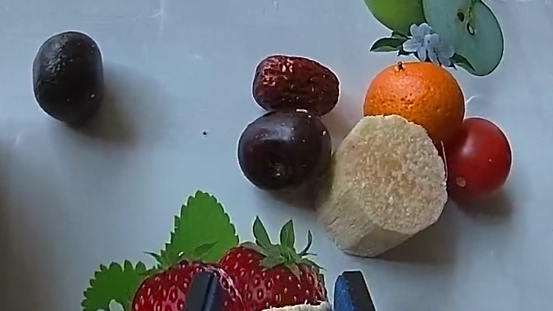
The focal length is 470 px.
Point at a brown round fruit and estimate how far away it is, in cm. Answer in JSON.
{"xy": [284, 148], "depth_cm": 13.5}
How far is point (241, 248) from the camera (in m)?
0.142
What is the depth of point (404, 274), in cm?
15.5
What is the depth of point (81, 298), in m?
0.121
